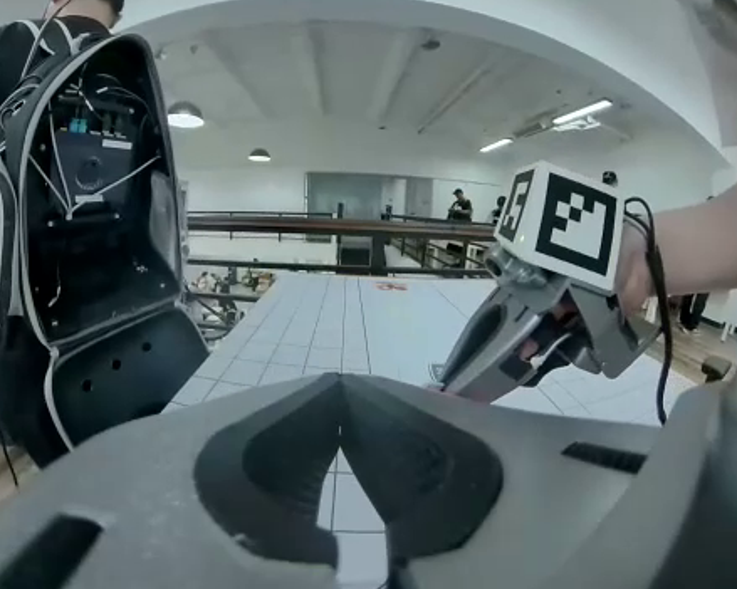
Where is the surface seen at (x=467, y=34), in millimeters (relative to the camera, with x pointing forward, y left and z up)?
(1043, -671, 1554)

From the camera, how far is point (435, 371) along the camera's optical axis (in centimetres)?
49.2

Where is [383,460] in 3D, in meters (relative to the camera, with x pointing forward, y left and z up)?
(0.091, -0.007, -0.063)

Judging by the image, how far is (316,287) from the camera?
0.92 meters

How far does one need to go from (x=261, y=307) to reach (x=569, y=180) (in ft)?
2.37

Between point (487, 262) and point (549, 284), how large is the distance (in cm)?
6.2

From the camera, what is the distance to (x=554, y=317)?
152mm

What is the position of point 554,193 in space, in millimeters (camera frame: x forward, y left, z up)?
(128, -112, 55)

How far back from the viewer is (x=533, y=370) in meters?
0.16

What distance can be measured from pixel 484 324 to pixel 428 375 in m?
0.29

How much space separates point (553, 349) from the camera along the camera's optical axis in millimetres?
162

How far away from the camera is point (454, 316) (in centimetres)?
75.8

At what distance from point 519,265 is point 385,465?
154mm

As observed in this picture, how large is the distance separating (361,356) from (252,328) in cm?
27.0

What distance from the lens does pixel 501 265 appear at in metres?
0.19

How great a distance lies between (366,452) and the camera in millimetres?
99

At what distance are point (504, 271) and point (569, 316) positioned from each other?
0.191 ft

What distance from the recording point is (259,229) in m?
1.14
